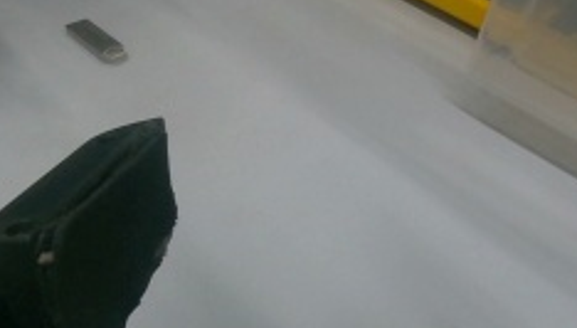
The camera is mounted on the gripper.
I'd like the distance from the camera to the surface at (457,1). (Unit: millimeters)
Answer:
314 millimeters
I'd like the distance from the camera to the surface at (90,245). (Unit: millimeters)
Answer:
70 millimeters
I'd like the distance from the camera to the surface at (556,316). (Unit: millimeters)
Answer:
186 millimeters
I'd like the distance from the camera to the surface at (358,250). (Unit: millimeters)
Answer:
199 millimeters
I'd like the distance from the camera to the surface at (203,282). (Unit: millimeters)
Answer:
185 millimeters
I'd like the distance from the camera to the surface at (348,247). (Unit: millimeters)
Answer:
200 millimeters
